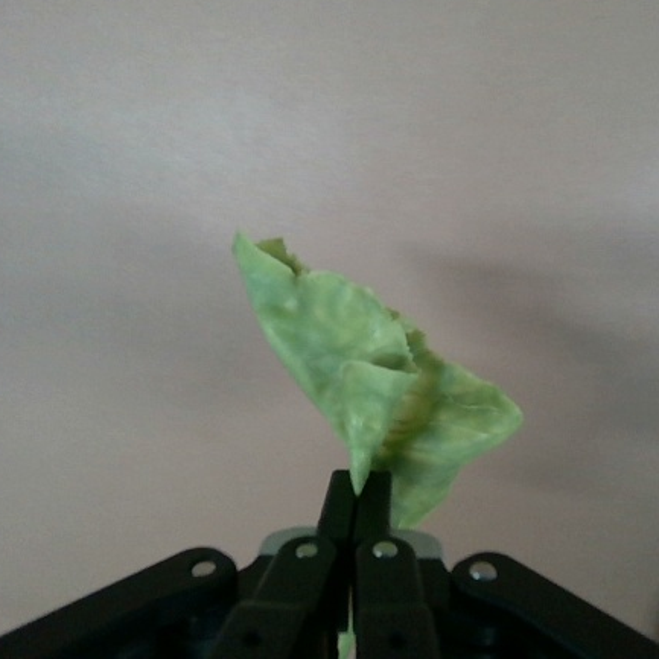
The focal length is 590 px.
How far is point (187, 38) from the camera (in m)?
0.330
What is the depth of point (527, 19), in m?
0.317
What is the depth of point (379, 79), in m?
0.327
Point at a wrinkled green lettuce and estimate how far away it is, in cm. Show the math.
Location: (376, 370)
Opposite edges: (242, 276), (460, 469)
Size in the image = √((460 - 242)² + (469 - 276)²) = 291 px
Actual size ≈ 8.2 cm
Depth = focal length × actual size / size in the image = 590 × 8.2 / 291 = 16.6 cm
